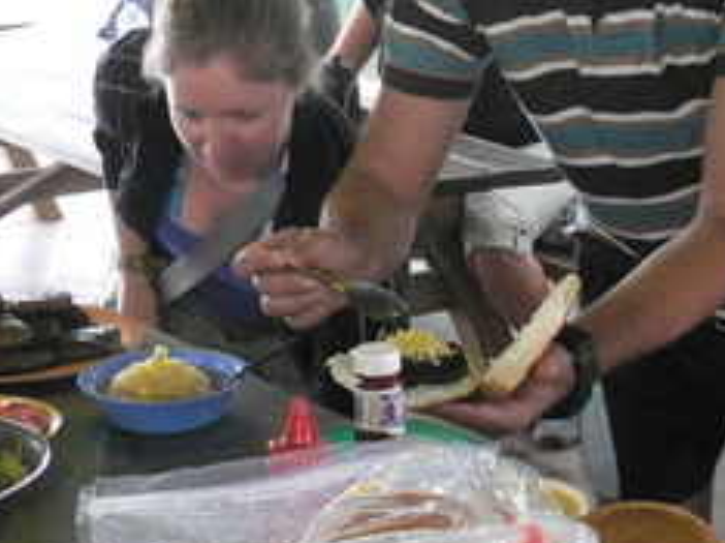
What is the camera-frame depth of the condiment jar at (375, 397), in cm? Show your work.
Edge pixels: (376, 341), (380, 441)
Real size parallel to the image plane: about 9.5 cm
Size in the image = sqrt((380 - 376)^2 + (441 - 341)^2) = 100 px
Focal length: about 1680 px
Distance = focal length * real size / size in the image = 1680 * 9.5 / 100 = 159.6 cm
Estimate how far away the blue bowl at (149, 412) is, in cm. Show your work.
Edge pixels: (77, 382), (242, 382)
Real size parallel to the image plane: about 20.7 cm
Size in the image = 242 - 77 = 165 px
Distance = focal length * real size / size in the image = 1680 * 20.7 / 165 = 210.8 cm
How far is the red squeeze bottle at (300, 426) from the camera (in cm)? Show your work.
Edge pixels: (296, 396), (296, 452)
Real size parallel to the image plane: about 5.4 cm
Size in the image = 452 - 396 = 56 px
Distance = focal length * real size / size in the image = 1680 * 5.4 / 56 = 162.0 cm
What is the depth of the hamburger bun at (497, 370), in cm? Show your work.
Edge pixels: (331, 375), (580, 289)
Real size parallel to the image plane: about 29.9 cm
Size in the image = sqrt((580 - 331)^2 + (375 - 289)^2) = 263 px
Distance = focal length * real size / size in the image = 1680 * 29.9 / 263 = 191.0 cm
